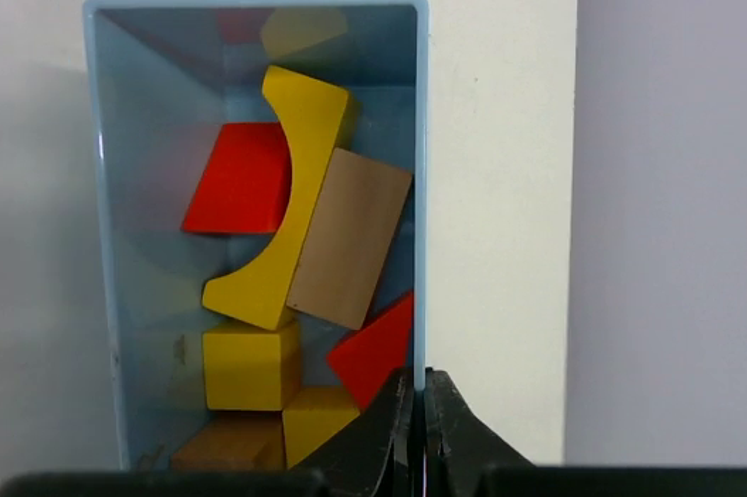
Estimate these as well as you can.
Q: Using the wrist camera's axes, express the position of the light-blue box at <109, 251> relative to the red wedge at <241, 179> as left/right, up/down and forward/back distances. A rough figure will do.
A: 19 mm left; 25 mm down; 38 mm back
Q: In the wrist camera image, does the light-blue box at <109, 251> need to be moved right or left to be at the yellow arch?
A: right
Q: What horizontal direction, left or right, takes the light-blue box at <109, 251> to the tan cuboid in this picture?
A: right
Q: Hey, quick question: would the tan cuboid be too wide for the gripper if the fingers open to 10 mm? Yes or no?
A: yes
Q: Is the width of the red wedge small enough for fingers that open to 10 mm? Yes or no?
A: no
